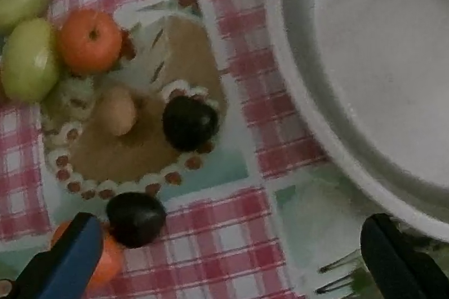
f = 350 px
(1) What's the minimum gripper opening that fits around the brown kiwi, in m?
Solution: 0.020
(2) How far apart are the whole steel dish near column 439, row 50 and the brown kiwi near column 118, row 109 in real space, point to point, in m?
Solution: 0.185
